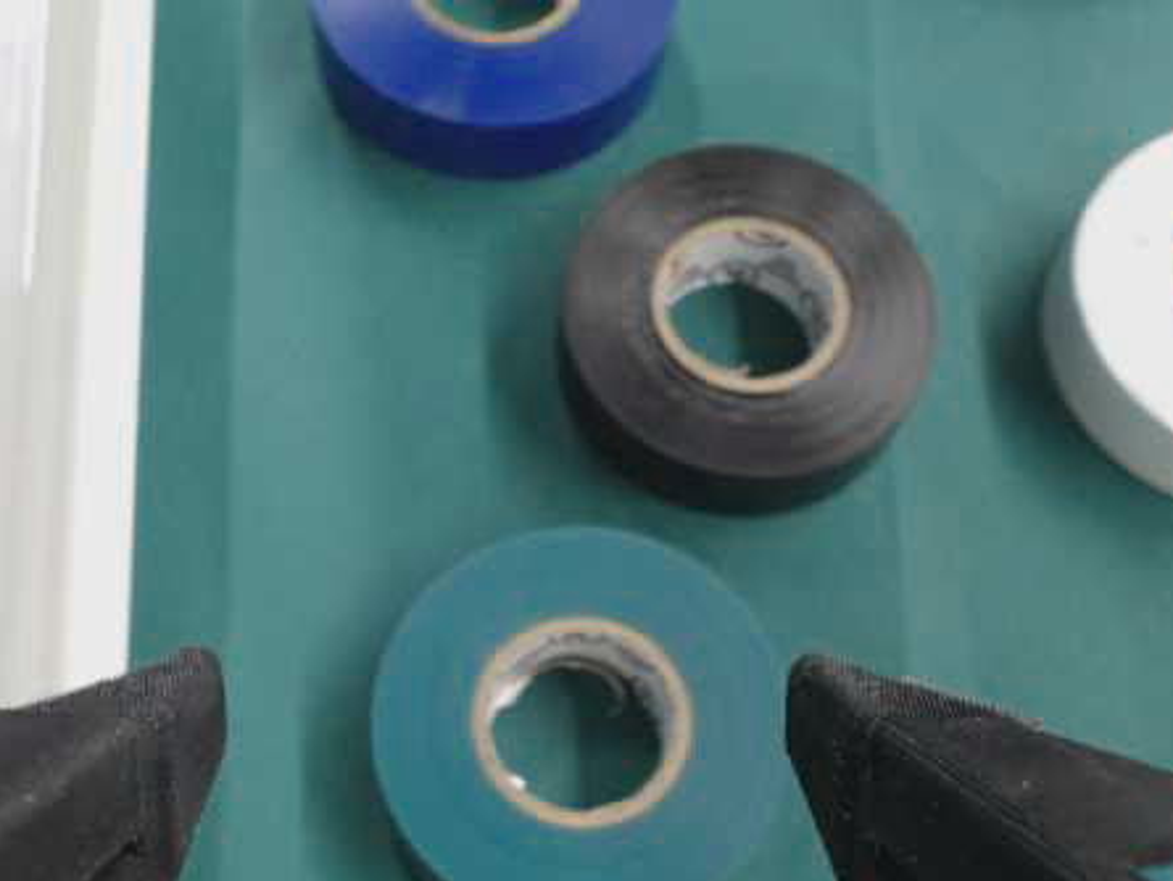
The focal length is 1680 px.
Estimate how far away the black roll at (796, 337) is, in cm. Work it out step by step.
Real size ~ 6.8 cm
Edges: (564, 299), (928, 360)
Size in the image = sqrt((928 - 564)**2 + (360 - 299)**2) = 369 px
Distance from the camera = focal length * real size / size in the image = 1680 * 6.8 / 369 = 31.0 cm
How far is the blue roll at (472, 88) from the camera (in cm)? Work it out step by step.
Real size ~ 6.4 cm
Edges: (328, 88), (649, 88)
Size in the image = 649 - 328 = 321 px
Distance from the camera = focal length * real size / size in the image = 1680 * 6.4 / 321 = 33.5 cm
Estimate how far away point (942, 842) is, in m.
0.13
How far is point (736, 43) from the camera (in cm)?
35.3
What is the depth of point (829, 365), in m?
0.31
